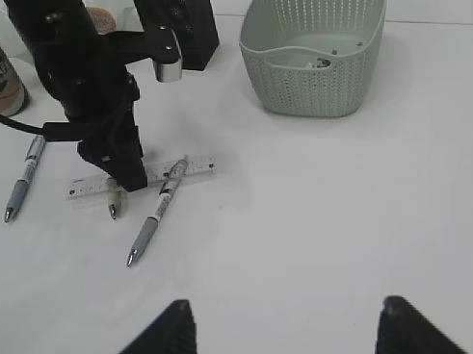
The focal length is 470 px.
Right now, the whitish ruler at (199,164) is 42.4 cm from the gripper tips.
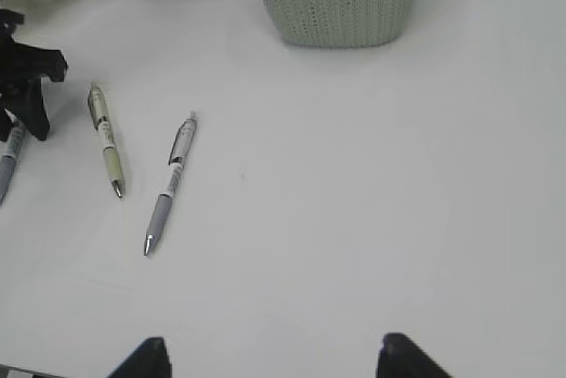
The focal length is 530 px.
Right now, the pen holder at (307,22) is 42.4 cm from the gripper tips.
